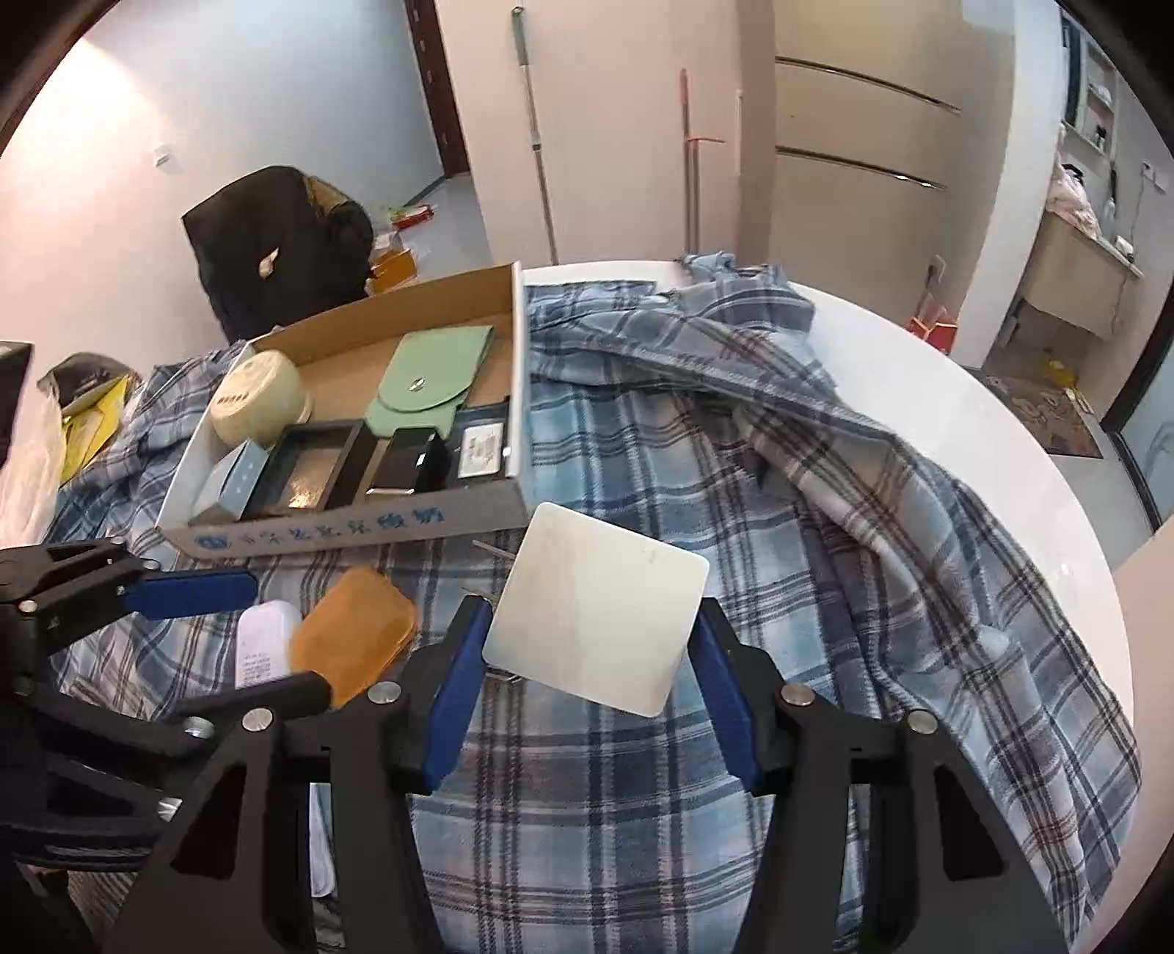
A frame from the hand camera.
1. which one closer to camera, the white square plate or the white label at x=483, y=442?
white square plate
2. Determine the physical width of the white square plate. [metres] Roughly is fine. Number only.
0.05
